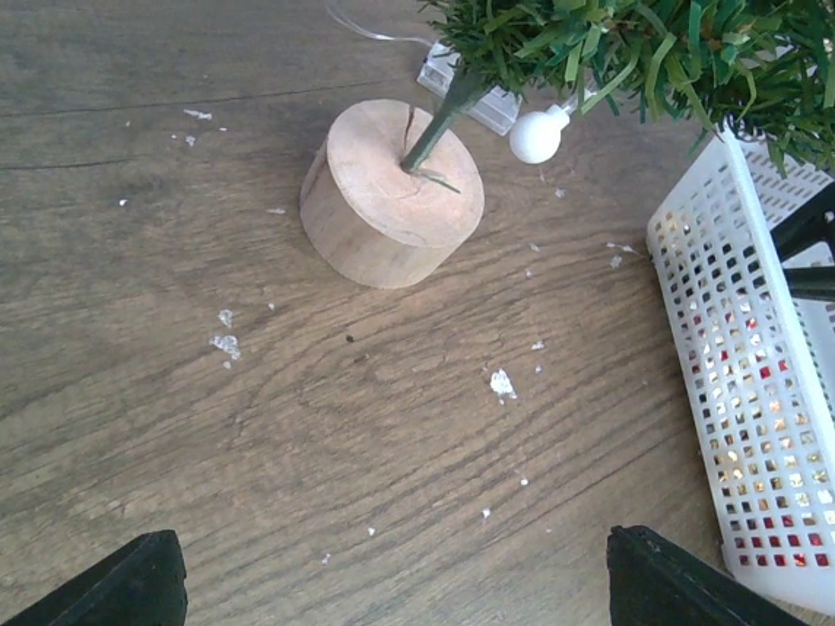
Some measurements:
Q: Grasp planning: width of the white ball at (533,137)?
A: 0.014 metres.
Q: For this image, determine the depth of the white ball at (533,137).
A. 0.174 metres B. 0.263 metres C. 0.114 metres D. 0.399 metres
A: A. 0.174 metres
